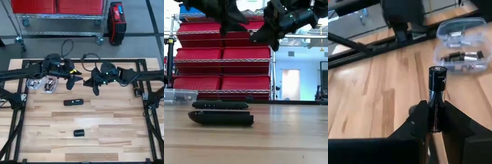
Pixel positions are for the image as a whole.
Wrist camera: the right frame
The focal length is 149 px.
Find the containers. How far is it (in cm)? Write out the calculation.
Pixel: (462, 43)
Edge pixels: (437, 45), (490, 45)
Apparent size = 490 − 437 = 53 px
Actual size ≈ 16.3 cm
Distance from the camera = focal length × actual size ÷ apparent size = 149 × 16.3 ÷ 53 = 45.8 cm
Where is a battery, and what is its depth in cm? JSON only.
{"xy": [436, 93], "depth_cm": 9.6}
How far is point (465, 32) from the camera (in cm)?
49.5
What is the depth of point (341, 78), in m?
0.53
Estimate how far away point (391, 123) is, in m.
0.35
